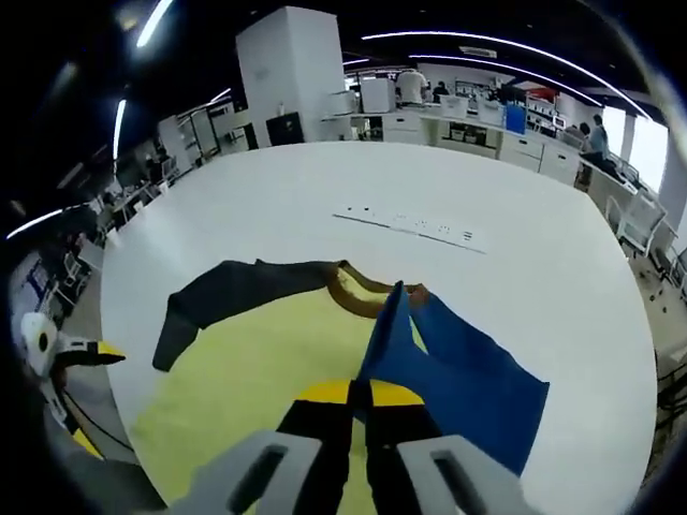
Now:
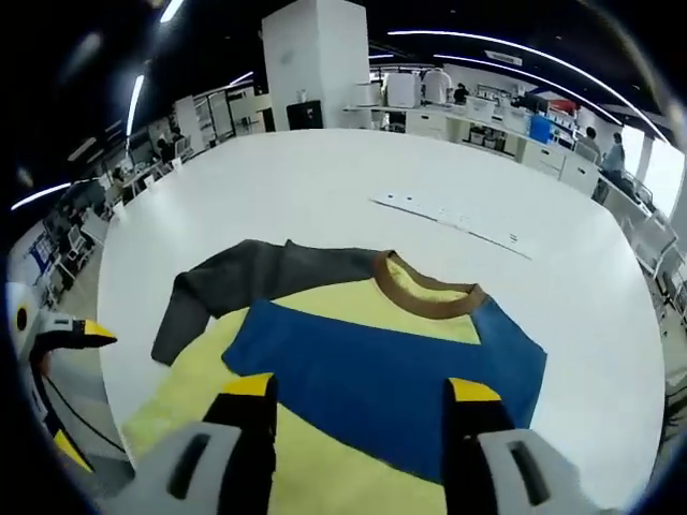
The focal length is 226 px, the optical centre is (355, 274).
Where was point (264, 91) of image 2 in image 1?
[244, 107]
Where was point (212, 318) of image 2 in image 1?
[199, 329]
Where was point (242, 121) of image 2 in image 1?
[225, 137]
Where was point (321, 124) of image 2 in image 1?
[301, 136]
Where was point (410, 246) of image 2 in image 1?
[364, 254]
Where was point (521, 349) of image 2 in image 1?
[464, 342]
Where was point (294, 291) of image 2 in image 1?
[261, 303]
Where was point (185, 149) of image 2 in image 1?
[171, 170]
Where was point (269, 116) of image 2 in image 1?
[251, 131]
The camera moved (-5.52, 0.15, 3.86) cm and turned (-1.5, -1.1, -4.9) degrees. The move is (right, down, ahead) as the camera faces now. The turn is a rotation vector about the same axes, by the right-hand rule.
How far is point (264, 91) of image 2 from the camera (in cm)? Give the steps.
Match in image 1: (244, 107)
Lens distortion: too large to triangulate
Depth ≈ 219.4 cm
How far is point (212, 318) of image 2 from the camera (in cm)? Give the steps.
Match in image 1: (199, 329)
Lens distortion: too large to triangulate
Depth ≈ 23.5 cm
